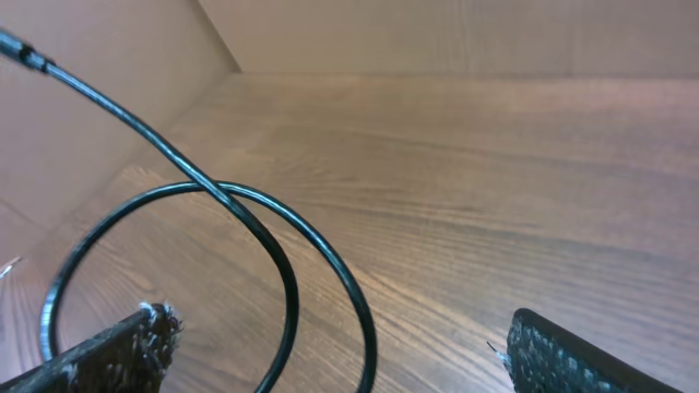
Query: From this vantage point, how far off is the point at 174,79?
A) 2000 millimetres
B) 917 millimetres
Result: B
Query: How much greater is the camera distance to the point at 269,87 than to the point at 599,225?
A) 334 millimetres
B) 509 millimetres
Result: B
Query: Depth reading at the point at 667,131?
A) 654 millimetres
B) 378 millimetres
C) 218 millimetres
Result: B
